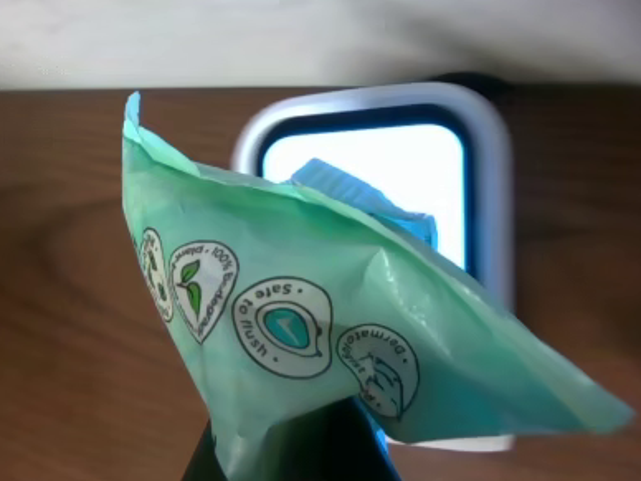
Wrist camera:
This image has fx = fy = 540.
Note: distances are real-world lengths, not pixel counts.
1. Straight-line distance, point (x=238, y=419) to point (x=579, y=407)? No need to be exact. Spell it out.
two inches
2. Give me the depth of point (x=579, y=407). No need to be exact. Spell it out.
three inches
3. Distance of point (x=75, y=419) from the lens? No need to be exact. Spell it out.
eleven inches
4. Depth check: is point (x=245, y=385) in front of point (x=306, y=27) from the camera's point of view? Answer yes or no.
yes
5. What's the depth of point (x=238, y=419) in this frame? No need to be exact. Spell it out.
three inches
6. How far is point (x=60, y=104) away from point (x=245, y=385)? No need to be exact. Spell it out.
thirteen inches
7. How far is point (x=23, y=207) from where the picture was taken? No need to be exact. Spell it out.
thirteen inches
